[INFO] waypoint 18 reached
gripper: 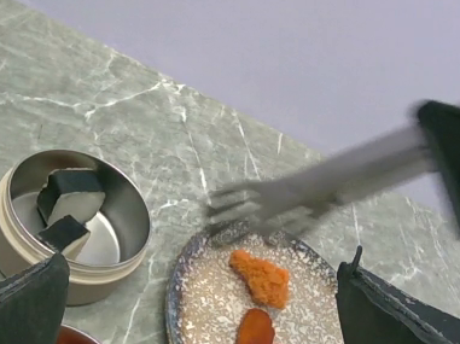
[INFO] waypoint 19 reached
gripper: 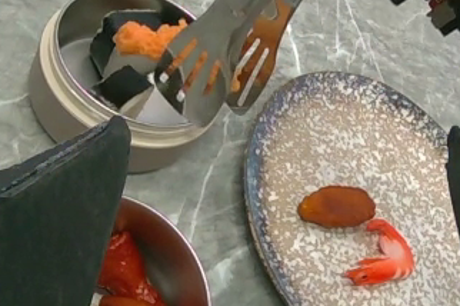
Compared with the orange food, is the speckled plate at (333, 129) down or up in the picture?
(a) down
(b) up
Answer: b
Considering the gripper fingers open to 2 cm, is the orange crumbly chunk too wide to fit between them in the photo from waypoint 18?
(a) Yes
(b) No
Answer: a
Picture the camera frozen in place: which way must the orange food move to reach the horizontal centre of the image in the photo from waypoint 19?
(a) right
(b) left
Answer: b
